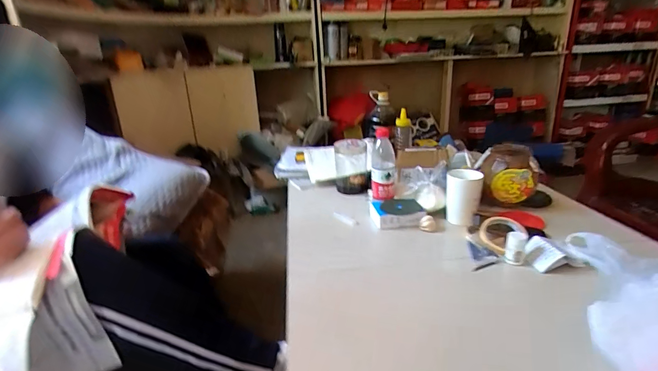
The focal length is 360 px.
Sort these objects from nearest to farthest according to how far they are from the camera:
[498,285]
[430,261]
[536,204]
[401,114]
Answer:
1. [498,285]
2. [430,261]
3. [536,204]
4. [401,114]

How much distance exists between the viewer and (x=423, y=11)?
245.8cm

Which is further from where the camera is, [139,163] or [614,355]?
[139,163]

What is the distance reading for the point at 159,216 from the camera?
3.363 feet

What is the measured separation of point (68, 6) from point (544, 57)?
2.65m

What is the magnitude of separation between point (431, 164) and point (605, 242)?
45.9cm

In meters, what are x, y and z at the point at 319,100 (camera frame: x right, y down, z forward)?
(-0.061, -0.569, 2.428)

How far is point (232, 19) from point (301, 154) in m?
1.29

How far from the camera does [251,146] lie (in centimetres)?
215.7

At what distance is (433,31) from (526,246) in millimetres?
2209

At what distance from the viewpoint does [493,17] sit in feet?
7.71

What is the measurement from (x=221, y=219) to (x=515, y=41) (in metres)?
2.18

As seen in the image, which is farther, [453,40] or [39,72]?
[453,40]

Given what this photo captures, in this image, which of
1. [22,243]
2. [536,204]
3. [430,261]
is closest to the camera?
[22,243]

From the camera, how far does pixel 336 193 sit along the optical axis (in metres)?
1.17

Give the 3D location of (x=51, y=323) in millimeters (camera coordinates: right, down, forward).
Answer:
(-424, 210, 556)

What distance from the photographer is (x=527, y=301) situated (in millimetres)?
708

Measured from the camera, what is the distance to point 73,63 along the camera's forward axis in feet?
5.14

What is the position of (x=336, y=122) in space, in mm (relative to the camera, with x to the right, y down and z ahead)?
(42, -376, 2184)

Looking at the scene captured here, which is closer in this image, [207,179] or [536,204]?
[536,204]

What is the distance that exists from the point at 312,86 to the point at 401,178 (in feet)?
4.69

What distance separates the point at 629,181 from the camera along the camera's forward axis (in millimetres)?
1374

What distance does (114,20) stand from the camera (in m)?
1.82
